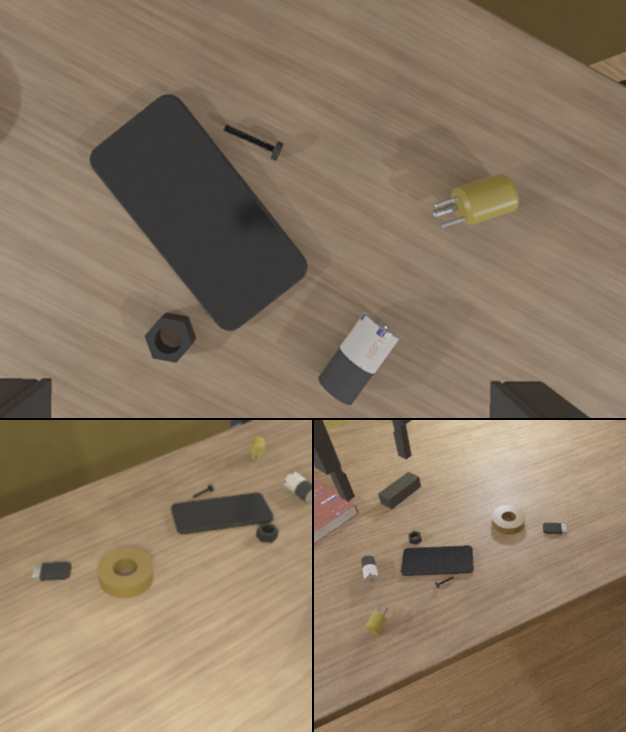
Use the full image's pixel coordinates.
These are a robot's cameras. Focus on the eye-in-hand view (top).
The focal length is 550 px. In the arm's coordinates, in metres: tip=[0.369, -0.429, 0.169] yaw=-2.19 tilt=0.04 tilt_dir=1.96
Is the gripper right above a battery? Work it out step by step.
Battery: pixel (357, 358)
Spot straight below the gripper: (293, 258)
Offset right in the image ≈ 0.039 m
Offset up in the image ≈ -0.056 m
Image right, in the arm's axes = (cos(yaw), sin(yaw)) = (cos(-2.19), sin(-2.19)) = (-0.580, -0.814)
Image up, in the arm's axes = (-sin(yaw), cos(yaw)) = (0.814, -0.580)
Move = offset right · image right + offset up · image up = 0.039 · (-0.580, -0.814) + (-0.056) · (0.814, -0.580) = (-0.068, 0.001) m
Goal = tip + move = (0.369, -0.429) + (-0.068, 0.001) = (0.301, -0.428) m
Length of the move = √((-0.068)² + 0.001²) = 0.068 m
Lined up (within 0.02 m)? 0.068 ≥ 0.02, so no
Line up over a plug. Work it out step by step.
Plug: pixel (480, 200)
Spot straight below the gripper: (293, 258)
Offset right in the image ≈ 0.107 m
Offset up in the image ≈ 0.038 m
Image right, in the arm's axes = (cos(yaw), sin(yaw)) = (cos(-2.19), sin(-2.19)) = (-0.580, -0.814)
Image up, in the arm's axes = (-sin(yaw), cos(yaw)) = (0.814, -0.580)
Move = offset right · image right + offset up · image up = 0.107 · (-0.580, -0.814) + 0.038 · (0.814, -0.580) = (-0.031, -0.109) m
Goal = tip + move = (0.369, -0.429) + (-0.031, -0.109) = (0.338, -0.538) m
Length of the move = √((-0.031)² + (-0.109)²) = 0.113 m
Lined up before the move (within 0.02 m)? 0.113 ≥ 0.02, so no
